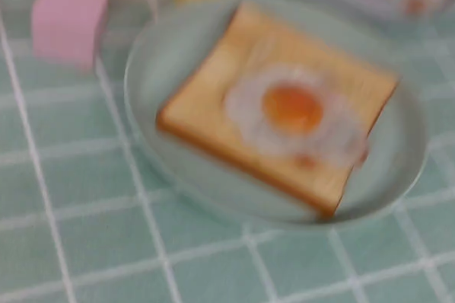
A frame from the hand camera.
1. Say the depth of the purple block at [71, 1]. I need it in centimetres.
approximately 38.6 centimetres
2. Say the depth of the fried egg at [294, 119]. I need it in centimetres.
approximately 38.8 centimetres
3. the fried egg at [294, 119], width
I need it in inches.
approximately 3.3 inches
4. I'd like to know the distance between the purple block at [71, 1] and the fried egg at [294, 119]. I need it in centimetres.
approximately 14.1 centimetres
